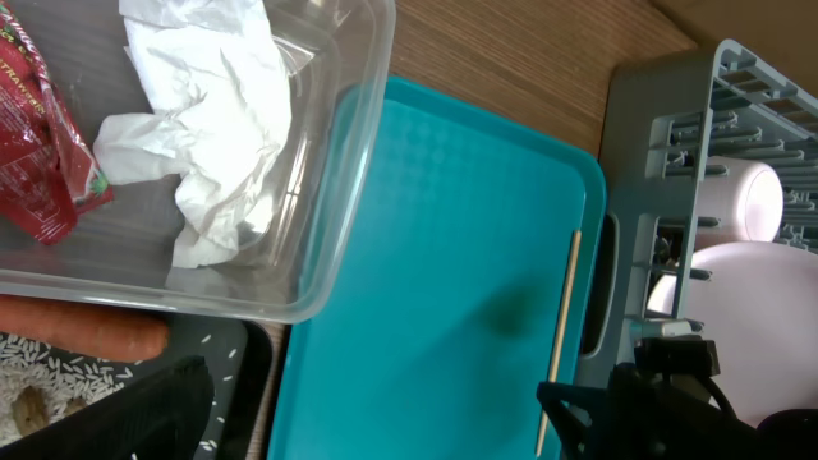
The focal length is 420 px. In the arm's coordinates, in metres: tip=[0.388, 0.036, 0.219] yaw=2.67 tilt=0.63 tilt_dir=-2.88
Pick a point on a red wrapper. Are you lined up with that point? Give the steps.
Red wrapper: pixel (55, 187)
Going straight down, the gripper lands at: (257, 262)
Gap right in the picture ≈ -0.105 m
Gap up in the picture ≈ 0.047 m
Picture right, in the arm's axes = (cos(yaw), sin(yaw)) = (cos(2.67), sin(2.67)) = (-0.891, 0.454)
Picture up, in the arm's axes = (-sin(yaw), cos(yaw)) = (-0.454, -0.891)
Move = gap right * picture right + gap up * picture up = -0.105 * (-0.891, 0.454) + 0.047 * (-0.454, -0.891) = (0.072, -0.090) m
New position = tip + move = (0.388, 0.036) + (0.072, -0.090) = (0.460, -0.054) m
Distance to move = sqrt(0.072^2 + (-0.090)^2) = 0.115 m
Lined up (within 0.02 m)? 0.115 >= 0.02, so no
